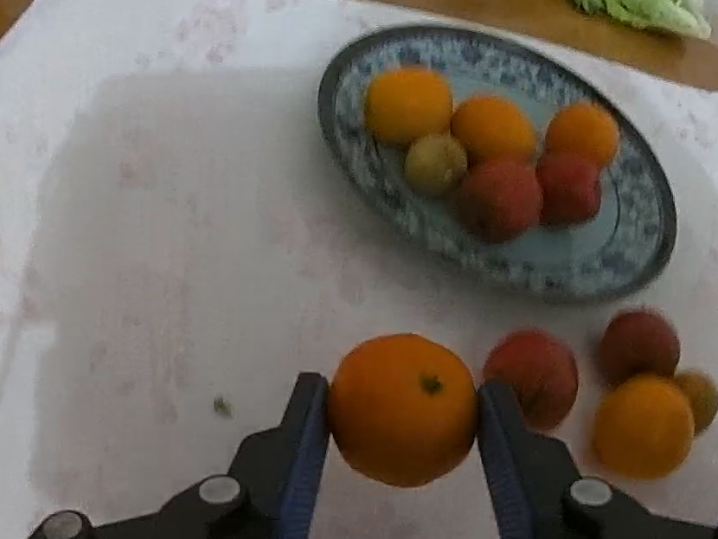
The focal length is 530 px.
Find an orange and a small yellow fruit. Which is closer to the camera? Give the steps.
Orange: at (403, 402), depth ≈ 10.5 cm
Small yellow fruit: at (437, 160), depth ≈ 19.6 cm
Comparison: 10.5 < 19.6
Closer to the camera: orange
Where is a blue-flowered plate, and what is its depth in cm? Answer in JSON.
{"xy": [615, 253], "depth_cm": 21.7}
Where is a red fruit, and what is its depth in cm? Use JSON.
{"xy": [533, 363], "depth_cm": 15.0}
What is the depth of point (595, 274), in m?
0.205
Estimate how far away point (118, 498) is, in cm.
11.8
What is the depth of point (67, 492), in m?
0.113
